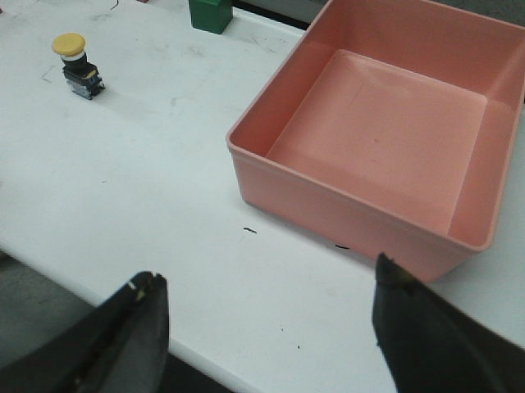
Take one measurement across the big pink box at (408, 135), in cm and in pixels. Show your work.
Real size ~ 23.7 cm
Opposite edges: (259, 93), (508, 164)
Size in the image = sqrt((508 - 259)**2 + (164 - 93)**2) = 259 px
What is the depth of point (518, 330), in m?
0.377
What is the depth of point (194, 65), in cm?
57.8
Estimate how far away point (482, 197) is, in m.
0.376
